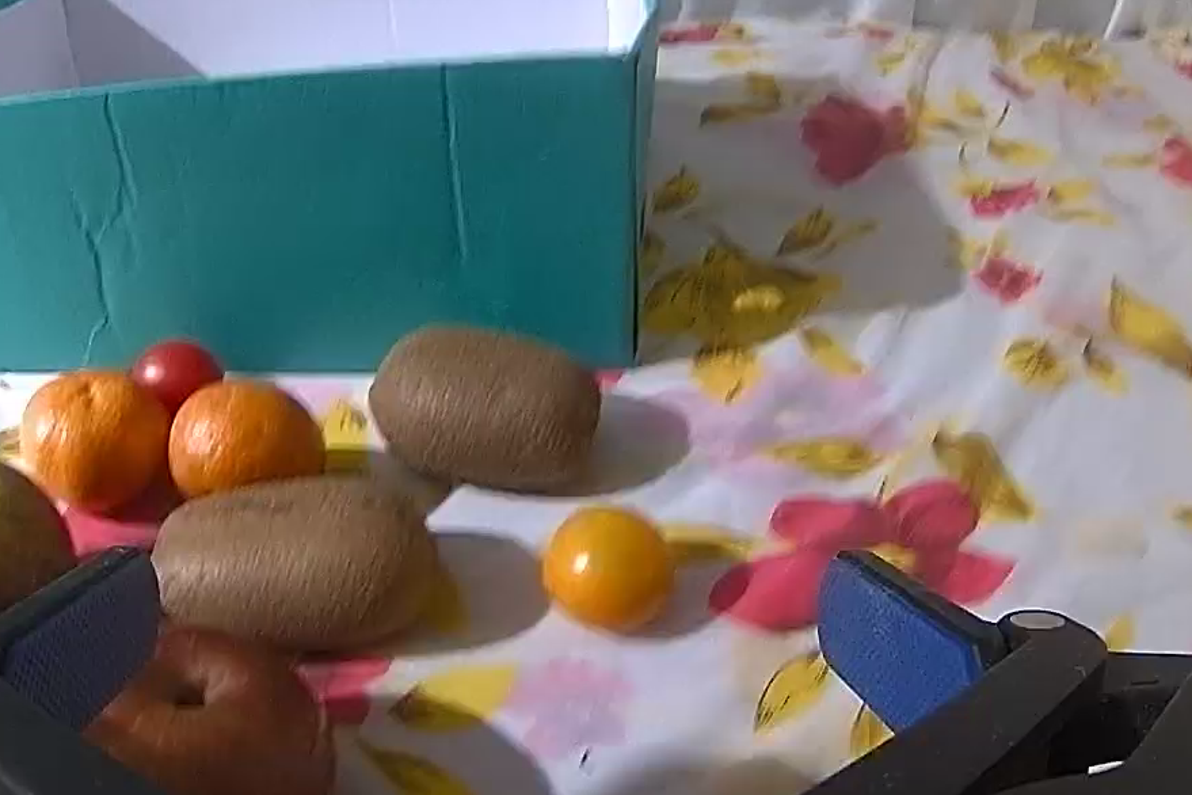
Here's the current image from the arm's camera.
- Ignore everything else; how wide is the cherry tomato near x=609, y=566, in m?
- About 0.032 m across.
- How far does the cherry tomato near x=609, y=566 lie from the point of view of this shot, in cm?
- Roughly 23.3 cm.
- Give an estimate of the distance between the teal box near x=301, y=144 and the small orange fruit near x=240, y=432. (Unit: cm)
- It's about 8.6 cm.
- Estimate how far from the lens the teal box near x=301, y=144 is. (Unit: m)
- Close to 0.288 m.
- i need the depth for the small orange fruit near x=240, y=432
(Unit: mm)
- About 261 mm from the camera.
